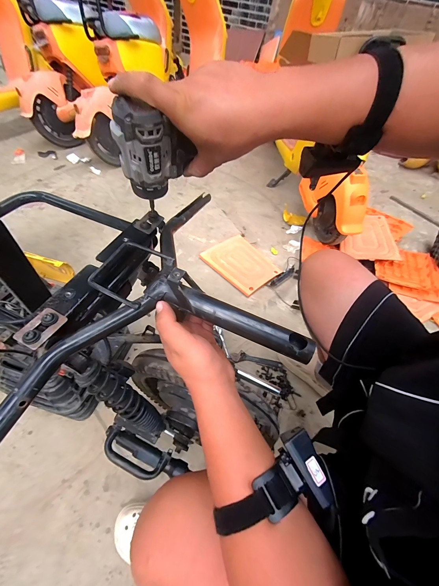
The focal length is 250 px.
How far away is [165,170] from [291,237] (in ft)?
3.893

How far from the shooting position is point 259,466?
9.80 inches

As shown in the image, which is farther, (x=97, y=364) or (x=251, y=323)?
(x=97, y=364)

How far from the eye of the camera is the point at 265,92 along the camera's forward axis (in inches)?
9.09

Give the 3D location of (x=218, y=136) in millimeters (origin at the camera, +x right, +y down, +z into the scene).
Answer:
(-1, -161, 255)

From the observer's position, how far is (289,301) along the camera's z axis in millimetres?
1107

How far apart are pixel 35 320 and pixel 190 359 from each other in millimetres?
170

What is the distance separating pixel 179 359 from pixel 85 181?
5.579ft

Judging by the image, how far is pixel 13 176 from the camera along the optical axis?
5.083ft

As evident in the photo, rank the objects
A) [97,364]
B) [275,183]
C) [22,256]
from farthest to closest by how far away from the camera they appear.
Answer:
[275,183] → [22,256] → [97,364]

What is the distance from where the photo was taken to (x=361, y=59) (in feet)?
0.735

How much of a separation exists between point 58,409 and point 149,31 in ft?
6.118

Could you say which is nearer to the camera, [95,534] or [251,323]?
[251,323]

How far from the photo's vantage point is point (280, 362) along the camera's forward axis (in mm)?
939

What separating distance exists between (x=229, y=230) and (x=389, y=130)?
3.792 feet

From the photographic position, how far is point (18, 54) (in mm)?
1647

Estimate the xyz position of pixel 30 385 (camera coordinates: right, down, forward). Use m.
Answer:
(-0.185, 0.090, 0.243)

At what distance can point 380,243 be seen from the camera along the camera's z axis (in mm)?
1240

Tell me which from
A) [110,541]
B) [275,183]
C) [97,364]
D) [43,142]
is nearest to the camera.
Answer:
[97,364]

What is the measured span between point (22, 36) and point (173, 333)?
8.126 feet

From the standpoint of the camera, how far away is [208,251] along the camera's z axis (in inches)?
47.09

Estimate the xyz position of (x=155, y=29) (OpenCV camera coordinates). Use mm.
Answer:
(-352, -1458, 1376)

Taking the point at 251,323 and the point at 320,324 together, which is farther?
the point at 320,324
